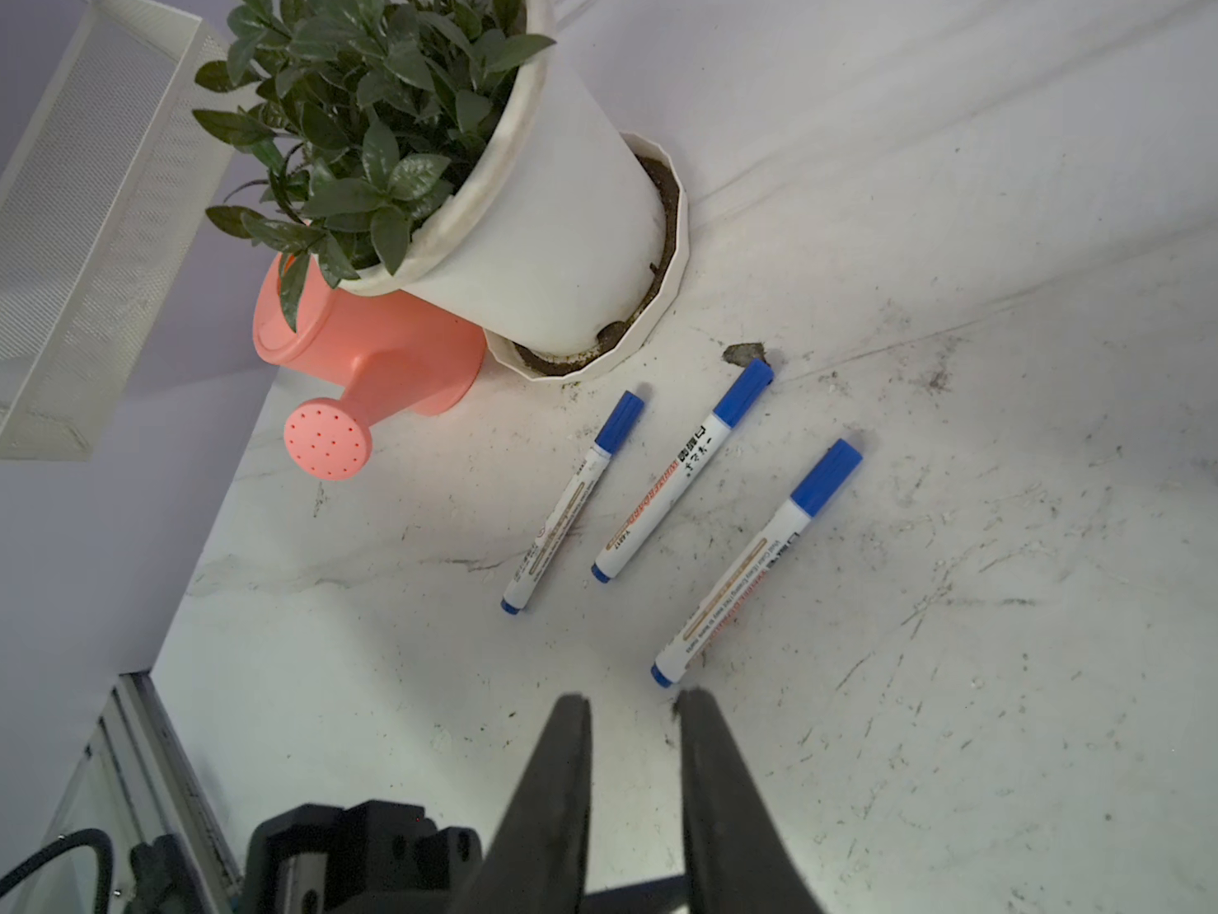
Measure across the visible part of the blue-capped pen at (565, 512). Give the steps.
True size ≈ 13.9 cm
Endpoints: (506, 611), (636, 395)
Apparent size = √((636 - 506)² + (611 - 395)²) = 252 px
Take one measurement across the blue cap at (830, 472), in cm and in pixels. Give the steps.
True size ≈ 3.4 cm
Endpoints: (800, 508), (852, 447)
Apparent size = √((852 - 800)² + (508 - 447)²) = 80 px
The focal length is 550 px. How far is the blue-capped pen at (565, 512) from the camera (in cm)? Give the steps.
Depth = focal length · true size / apparent size = 550 · 13.9 / 252 = 30.3 cm
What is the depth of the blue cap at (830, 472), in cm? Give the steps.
Depth = focal length · true size / apparent size = 550 · 3.4 / 80 = 23.4 cm
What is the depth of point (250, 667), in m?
0.468
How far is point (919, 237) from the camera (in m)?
0.263
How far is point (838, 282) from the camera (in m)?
0.279
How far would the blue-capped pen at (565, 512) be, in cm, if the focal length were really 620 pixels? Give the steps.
Depth = focal length · true size / apparent size = 620 · 13.9 / 252 = 34.2 cm
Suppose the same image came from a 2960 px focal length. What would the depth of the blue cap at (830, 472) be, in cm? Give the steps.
Depth = focal length · true size / apparent size = 2960 · 3.4 / 80 = 125.8 cm
